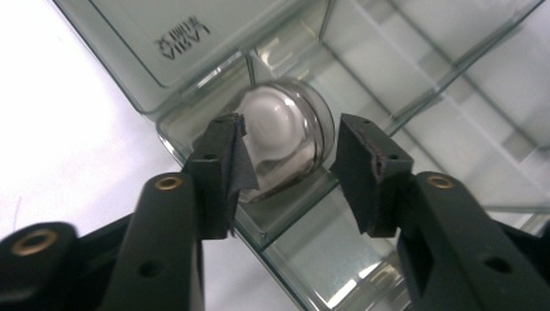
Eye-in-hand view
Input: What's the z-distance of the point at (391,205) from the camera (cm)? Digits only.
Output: 8.5
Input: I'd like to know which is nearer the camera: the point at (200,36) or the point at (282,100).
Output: point at (282,100)
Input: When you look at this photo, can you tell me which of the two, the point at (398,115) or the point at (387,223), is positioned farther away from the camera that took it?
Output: point at (398,115)
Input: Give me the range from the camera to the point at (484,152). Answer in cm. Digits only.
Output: 15.2
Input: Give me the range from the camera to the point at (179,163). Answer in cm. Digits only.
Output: 13.8
